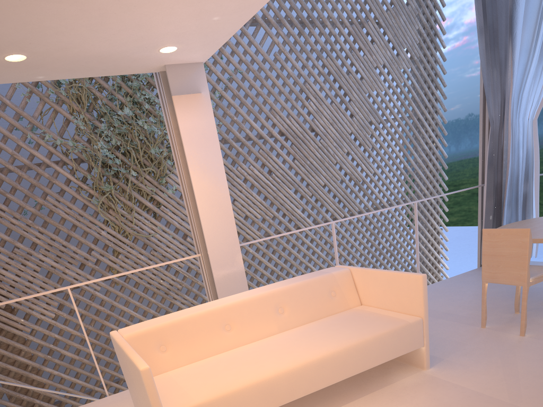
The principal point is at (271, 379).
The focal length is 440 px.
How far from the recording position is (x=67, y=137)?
3.97 metres

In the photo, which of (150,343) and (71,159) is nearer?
(150,343)

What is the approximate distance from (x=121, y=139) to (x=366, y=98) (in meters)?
2.37

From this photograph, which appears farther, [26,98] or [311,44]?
[311,44]

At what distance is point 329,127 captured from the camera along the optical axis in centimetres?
387

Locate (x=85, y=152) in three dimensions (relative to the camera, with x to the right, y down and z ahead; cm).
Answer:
(-122, -148, 285)

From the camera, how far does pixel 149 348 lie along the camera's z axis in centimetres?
145

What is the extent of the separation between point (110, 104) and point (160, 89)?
151 cm

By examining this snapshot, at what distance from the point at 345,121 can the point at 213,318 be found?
3323 mm

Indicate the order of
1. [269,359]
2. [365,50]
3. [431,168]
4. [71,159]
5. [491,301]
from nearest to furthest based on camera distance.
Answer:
[269,359]
[491,301]
[71,159]
[365,50]
[431,168]

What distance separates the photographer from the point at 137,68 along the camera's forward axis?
1.56 meters

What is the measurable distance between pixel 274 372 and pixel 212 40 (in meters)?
1.11

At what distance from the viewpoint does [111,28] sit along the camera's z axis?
118cm

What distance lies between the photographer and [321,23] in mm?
3693

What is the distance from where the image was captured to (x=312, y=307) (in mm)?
1688

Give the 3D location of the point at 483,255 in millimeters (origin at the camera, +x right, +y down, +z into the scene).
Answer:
(845, -490, 1736)

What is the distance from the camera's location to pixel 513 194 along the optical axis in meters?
2.52

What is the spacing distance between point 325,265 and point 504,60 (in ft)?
11.2

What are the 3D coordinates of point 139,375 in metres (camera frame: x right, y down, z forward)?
(-0.34, -0.01, 1.14)

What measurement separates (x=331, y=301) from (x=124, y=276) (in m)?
3.41

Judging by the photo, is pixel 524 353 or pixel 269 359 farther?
pixel 524 353

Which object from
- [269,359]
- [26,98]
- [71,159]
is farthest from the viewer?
[71,159]

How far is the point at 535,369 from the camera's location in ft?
4.77
